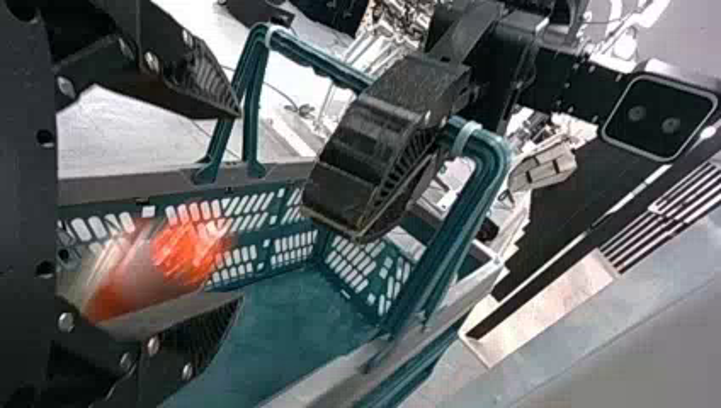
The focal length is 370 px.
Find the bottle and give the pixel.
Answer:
[157, 262]

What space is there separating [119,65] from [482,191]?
133 mm

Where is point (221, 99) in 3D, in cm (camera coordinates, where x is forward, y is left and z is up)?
(15.3, 6.0, 4.3)

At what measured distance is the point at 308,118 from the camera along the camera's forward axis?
2615 mm

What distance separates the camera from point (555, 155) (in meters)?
2.417

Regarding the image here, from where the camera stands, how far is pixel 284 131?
2.295 m

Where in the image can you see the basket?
(296,318)

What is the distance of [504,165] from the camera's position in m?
0.148

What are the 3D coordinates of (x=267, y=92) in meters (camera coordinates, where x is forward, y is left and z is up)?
(2.583, 0.690, 0.770)

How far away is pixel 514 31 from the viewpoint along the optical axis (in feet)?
0.544

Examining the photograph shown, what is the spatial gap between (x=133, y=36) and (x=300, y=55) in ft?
0.355

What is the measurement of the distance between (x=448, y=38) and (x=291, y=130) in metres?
2.324

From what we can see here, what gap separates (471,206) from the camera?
15.6 cm

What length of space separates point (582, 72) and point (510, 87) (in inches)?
2.46

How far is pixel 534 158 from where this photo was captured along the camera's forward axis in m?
2.442

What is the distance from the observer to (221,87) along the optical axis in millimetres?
153
